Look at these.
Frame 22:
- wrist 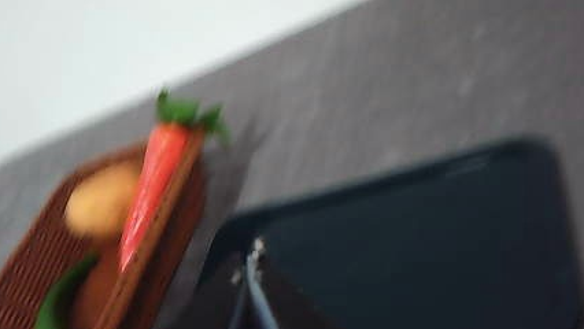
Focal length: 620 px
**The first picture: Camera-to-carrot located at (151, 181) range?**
0.532 m

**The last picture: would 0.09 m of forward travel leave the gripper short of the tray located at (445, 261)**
yes

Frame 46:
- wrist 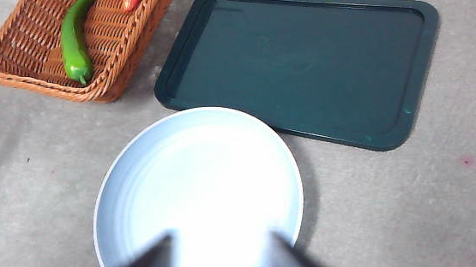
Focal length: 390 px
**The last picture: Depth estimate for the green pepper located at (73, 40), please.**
0.455 m

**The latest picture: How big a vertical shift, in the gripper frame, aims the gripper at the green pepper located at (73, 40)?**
up: 0.043 m

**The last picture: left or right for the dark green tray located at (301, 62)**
right

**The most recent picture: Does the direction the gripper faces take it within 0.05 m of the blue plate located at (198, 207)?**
no

